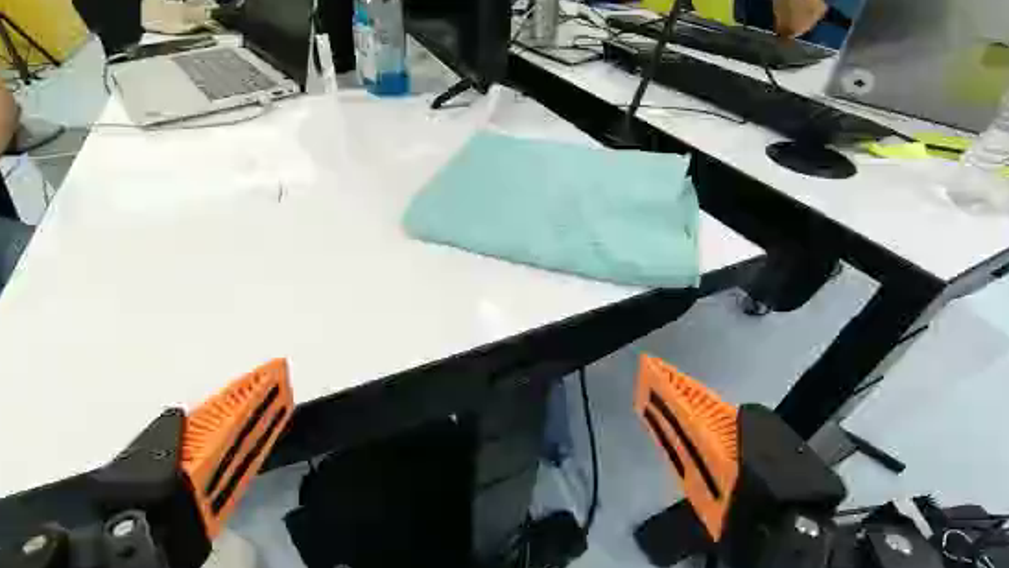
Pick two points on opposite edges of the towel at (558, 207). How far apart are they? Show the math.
Actual size ≈ 26.2 cm
Edges: (421, 190), (697, 226)
Apparent size = √((697 - 421)² + (226 - 190)²) = 278 px
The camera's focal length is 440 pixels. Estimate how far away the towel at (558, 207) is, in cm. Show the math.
Depth = focal length × actual size / apparent size = 440 × 26.2 / 278 = 41.5 cm
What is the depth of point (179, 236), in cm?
38.9
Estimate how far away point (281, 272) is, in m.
0.359
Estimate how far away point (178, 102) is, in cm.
61.3
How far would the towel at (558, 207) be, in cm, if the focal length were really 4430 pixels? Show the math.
Depth = focal length × actual size / apparent size = 4430 × 26.2 / 278 = 417.5 cm
